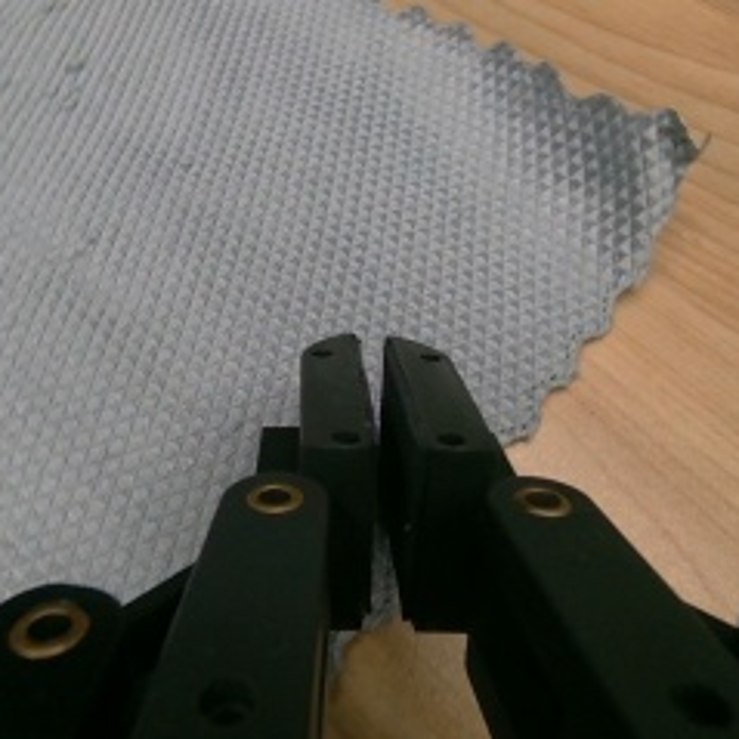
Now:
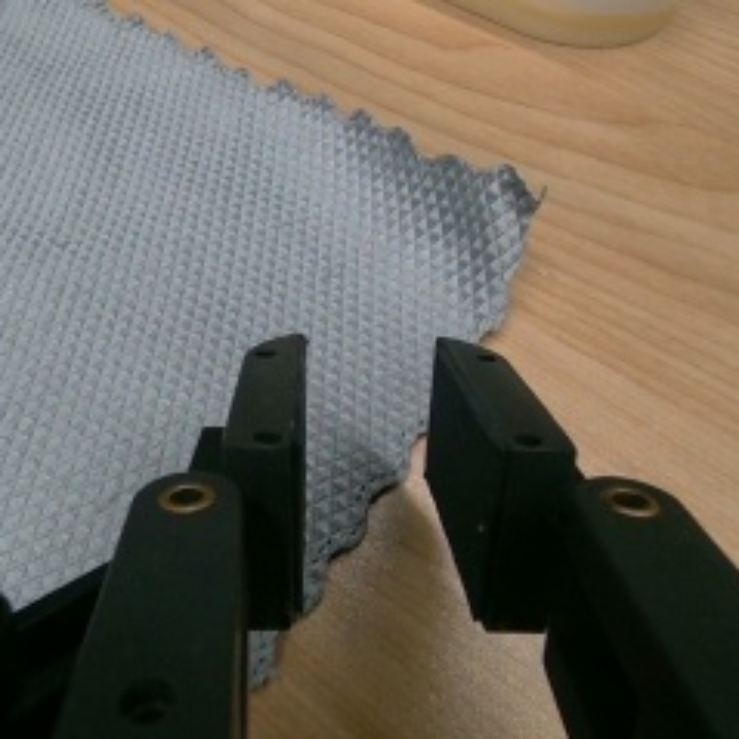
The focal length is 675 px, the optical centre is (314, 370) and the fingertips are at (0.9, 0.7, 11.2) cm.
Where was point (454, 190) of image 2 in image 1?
[603, 134]
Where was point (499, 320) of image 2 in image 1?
[640, 277]
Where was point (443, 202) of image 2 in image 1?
[589, 146]
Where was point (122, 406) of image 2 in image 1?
[245, 335]
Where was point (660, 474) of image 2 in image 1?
out of view
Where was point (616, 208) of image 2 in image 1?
out of view
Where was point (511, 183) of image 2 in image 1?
[671, 129]
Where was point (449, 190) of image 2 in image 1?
[598, 133]
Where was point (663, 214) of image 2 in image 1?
out of view
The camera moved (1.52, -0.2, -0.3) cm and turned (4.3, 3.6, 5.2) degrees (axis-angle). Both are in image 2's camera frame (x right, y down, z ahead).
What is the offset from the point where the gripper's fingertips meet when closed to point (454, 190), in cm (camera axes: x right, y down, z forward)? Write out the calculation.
In image 1: (603, 134)
Lens distortion: small
Without the rotation = (603, 134) rotated by (-4.3, -3.6, -5.2) degrees = (529, 172)
Disparity in x = 529 - 454 = 75 px
Pixels from centre = 529 - 314 = 215 px
Depth = (focal length × move right - pixels from centre × move ahead) / disparity = (675 × 1.52 - 215 × (-0.3)) / 75 = (1026 - (-64.5)) / 75 = 1090.5 / 75 = 14.5 cm
Right of the camera = (x - centre x) × depth / focal length = (454 - 314) × 14.5 / 675 = 3.0 cm
Down from the camera = (y - centre y) × depth / focal length = (190 - 370) × 14.5 / 675 = -3.9 cm
Offset = (right, down, depth) - fingertips = (3.0, -3.9, 14.5) - (0.9, 0.7, 11.2) = (2.1, -4.6, 3.3) cm
Would closing now pinch that exact spot? no
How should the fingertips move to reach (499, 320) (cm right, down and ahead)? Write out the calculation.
In image 1: (640, 277)
Lens distortion: small
Without the rotation = (640, 277) rotated by (-4.3, -3.6, -5.2) degrees = (580, 304)
Disparity in x = 580 - 499 = 81 px
Pixels from centre = 580 - 314 = 266 px
Depth = (focal length × move right - pixels from centre × move ahead) / disparity = (675 × 1.52 - 266 × (-0.3)) / 81 = (1026 - (-79.8)) / 81 = 1105.8 / 81 = 13.7 cm
Right of the camera = (x - centre x) × depth / focal length = (499 - 314) × 13.7 / 675 = 3.8 cm
Down from the camera = (y - centre y) × depth / focal length = (320 - 370) × 13.7 / 675 = -1.0 cm
Offset = (right, down, depth) - fingertips = (3.8, -1.0, 13.7) - (0.9, 0.7, 11.2) = (2.9, -1.7, 2.5) cm
Would closing now pinch that exact spot? no
